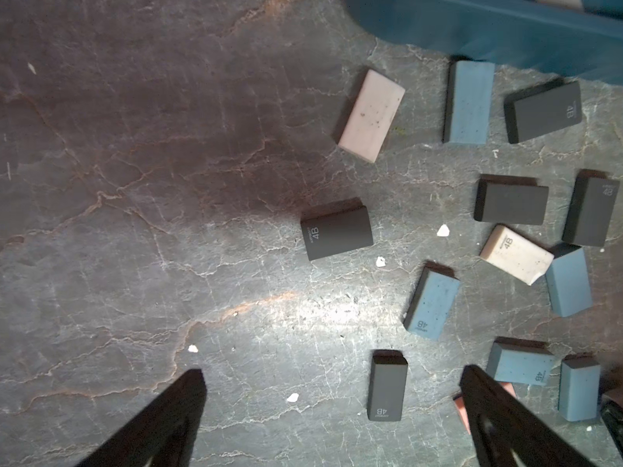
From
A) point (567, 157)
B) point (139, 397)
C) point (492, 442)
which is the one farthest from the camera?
point (139, 397)

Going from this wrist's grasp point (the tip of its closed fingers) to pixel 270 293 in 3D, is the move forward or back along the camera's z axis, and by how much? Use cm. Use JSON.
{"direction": "forward", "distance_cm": 9.0}

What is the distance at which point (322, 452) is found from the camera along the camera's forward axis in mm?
207

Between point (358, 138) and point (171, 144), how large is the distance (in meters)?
0.11

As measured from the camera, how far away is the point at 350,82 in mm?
161

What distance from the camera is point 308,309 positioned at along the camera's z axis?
187 millimetres

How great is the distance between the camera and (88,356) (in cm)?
19.2

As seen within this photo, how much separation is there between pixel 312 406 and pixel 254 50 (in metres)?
0.23

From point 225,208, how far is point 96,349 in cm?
12.8

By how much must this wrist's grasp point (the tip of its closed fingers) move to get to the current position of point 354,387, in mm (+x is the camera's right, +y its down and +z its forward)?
(26, 60, 103)

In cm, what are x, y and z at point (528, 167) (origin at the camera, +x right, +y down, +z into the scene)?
(15.1, -4.3, 16.9)

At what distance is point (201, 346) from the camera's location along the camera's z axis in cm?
19.1

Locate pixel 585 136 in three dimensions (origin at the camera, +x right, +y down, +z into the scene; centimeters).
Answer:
(19.0, -6.3, 16.5)

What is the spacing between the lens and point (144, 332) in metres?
0.19

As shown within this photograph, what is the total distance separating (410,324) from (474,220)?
82mm

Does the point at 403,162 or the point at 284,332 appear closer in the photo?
the point at 403,162

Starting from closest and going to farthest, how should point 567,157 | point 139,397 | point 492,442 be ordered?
point 492,442 < point 567,157 < point 139,397

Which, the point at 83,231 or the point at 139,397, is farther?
the point at 139,397

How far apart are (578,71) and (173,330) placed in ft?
0.97

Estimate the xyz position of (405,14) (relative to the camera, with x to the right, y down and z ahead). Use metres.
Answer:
(0.044, -0.095, 0.118)

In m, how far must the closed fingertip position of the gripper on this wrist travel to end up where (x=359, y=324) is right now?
0.10

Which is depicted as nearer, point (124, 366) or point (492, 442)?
point (492, 442)

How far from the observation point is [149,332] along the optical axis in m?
0.19

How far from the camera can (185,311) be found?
18.7cm

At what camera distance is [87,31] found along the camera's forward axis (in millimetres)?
158

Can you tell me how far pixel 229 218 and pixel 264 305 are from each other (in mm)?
60

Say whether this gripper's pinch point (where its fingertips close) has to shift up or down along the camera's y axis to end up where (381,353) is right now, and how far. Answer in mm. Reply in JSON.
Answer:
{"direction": "down", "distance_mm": 34}
